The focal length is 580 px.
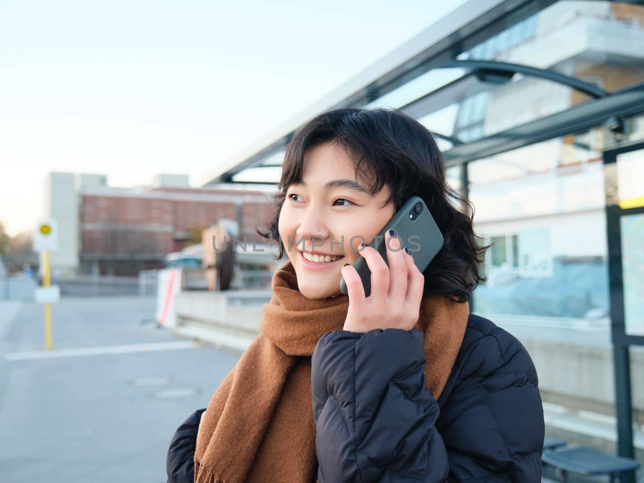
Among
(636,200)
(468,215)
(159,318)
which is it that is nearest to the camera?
(468,215)

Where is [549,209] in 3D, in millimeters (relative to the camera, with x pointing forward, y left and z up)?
(5389, -2105, 294)

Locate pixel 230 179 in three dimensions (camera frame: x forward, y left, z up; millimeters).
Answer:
(5790, 916, 617)

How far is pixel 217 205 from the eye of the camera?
7971 centimetres

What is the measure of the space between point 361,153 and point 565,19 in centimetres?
358

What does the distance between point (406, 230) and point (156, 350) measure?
1084cm

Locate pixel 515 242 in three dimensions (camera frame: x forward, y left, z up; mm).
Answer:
(5472, -1824, -13)

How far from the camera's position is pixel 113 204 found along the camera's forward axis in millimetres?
76855

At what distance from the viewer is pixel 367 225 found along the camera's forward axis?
52.2 inches

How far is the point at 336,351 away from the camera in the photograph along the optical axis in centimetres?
118

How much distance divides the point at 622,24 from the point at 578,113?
2.41ft

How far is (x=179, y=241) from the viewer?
7958cm

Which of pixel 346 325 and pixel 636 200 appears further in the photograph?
pixel 636 200

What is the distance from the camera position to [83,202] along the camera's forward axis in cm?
7556

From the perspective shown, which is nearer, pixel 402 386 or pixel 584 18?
pixel 402 386

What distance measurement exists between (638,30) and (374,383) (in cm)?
379

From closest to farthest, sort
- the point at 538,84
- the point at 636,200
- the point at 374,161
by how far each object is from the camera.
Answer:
the point at 374,161, the point at 636,200, the point at 538,84

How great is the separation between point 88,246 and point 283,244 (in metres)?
80.0

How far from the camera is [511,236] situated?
5.48 meters

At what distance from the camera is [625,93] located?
3.60 meters

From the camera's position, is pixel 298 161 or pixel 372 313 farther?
pixel 298 161

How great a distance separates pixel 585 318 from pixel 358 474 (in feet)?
15.6

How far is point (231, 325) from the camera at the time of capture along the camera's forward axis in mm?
11300
